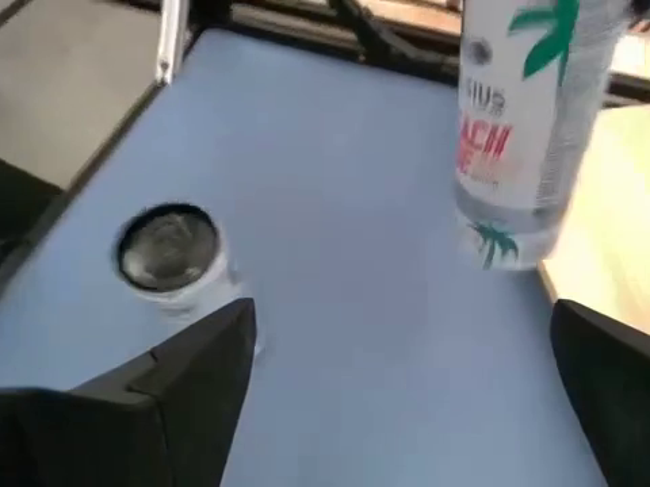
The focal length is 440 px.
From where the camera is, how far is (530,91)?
157mm

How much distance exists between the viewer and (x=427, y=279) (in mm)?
383

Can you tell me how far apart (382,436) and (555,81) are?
26.8cm

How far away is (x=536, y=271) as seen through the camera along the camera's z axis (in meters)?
0.381

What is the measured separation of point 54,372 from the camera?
0.361 meters

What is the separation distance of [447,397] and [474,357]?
0.040 m

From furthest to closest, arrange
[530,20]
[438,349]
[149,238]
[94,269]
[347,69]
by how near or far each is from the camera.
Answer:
[347,69], [94,269], [438,349], [149,238], [530,20]

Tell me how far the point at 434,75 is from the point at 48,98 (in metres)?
1.694

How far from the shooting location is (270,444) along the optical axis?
1.064 ft

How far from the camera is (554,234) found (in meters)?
0.219

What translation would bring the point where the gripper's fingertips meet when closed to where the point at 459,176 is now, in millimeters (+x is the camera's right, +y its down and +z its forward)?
(44, -52, 103)

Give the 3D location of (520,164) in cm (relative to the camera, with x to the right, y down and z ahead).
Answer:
(8.4, -3.4, 18.2)

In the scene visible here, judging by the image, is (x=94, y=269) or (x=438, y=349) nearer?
(x=438, y=349)

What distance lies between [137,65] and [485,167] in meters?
1.906

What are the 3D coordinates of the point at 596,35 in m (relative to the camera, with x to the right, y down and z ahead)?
(0.092, -0.071, 0.140)

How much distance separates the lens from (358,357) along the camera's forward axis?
35.2cm

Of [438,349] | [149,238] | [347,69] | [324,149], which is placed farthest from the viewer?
[347,69]

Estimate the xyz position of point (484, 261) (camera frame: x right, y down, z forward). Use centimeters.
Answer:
(8.8, 1.0, 23.5)

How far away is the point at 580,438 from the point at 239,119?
43.8 centimetres

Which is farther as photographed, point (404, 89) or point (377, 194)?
point (404, 89)

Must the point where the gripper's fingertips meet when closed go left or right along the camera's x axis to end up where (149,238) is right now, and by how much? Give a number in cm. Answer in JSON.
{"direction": "left", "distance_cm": 11.3}

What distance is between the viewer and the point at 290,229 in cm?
41.6

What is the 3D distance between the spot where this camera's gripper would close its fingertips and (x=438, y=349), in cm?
26.3

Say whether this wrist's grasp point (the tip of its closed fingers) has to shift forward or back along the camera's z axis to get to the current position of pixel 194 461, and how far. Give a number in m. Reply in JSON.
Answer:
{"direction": "back", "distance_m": 0.030}

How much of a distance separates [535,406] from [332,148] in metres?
0.307

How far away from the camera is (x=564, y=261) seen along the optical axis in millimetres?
338

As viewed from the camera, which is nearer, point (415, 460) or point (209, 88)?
point (415, 460)
